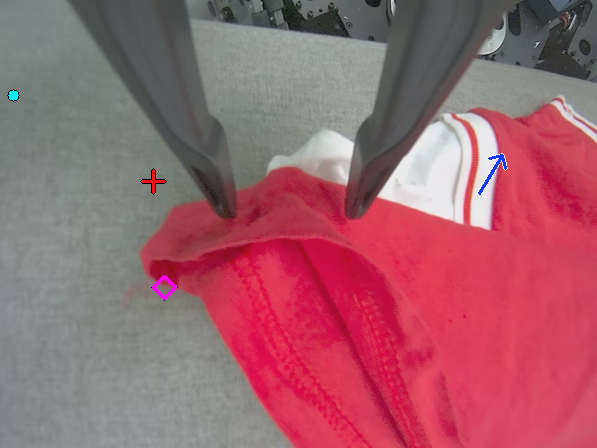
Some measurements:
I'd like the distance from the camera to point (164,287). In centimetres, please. 12.3
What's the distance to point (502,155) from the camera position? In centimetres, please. 14.6
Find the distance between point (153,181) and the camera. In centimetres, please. 12.9
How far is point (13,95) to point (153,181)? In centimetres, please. 7.6
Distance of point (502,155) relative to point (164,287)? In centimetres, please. 16.6
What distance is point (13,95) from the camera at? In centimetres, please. 12.8
